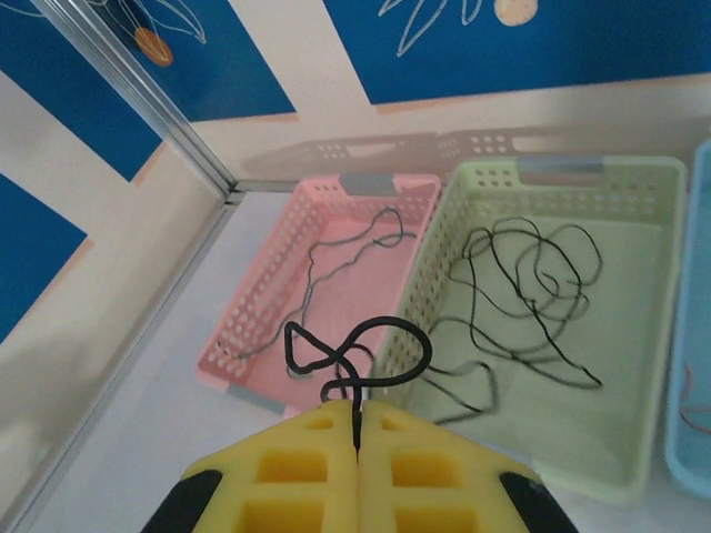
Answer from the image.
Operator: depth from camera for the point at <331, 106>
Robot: roughly 57.8 cm
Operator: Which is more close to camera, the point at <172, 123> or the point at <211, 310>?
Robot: the point at <211, 310>
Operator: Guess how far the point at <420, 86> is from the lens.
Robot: roughly 49.3 cm
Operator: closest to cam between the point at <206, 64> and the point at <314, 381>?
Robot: the point at <314, 381>
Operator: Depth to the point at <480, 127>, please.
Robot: roughly 50.7 cm
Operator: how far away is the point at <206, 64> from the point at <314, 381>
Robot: roughly 46.0 cm
